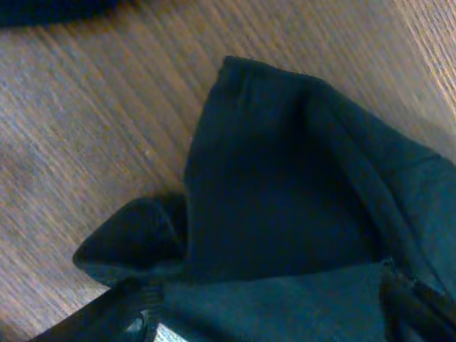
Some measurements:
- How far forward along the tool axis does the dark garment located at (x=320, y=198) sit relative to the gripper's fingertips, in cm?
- 2.3 cm
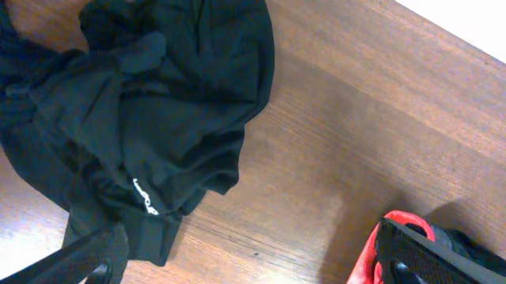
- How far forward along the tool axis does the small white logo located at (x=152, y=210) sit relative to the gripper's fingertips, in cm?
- 14.3 cm
